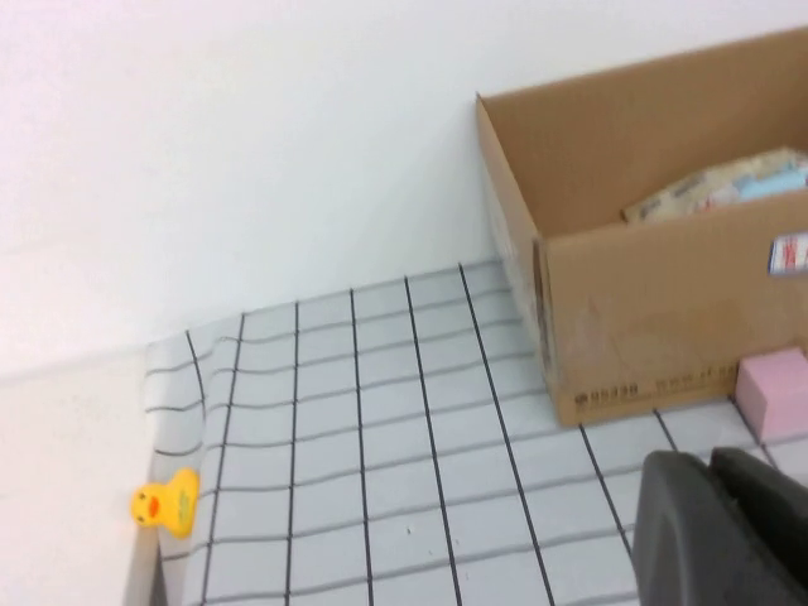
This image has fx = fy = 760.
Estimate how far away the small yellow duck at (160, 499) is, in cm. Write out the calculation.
Real size ~ 4.4 cm
Opposite edges: (133, 495), (195, 505)
Size in the image = sqrt((195 - 133)**2 + (505 - 495)**2) = 63 px
Distance from the camera = focal length * real size / size in the image = 760 * 4.4 / 63 = 53.1 cm
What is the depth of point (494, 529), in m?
0.454
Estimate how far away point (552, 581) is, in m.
0.421
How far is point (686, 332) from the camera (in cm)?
45.0
